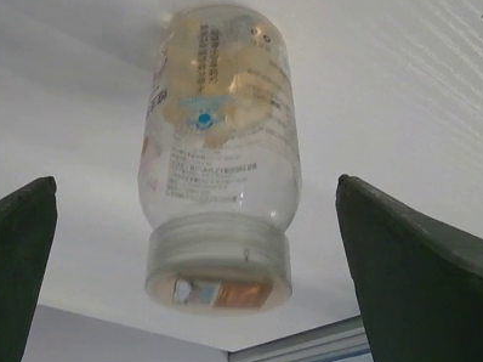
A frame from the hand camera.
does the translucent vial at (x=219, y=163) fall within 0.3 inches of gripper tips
no
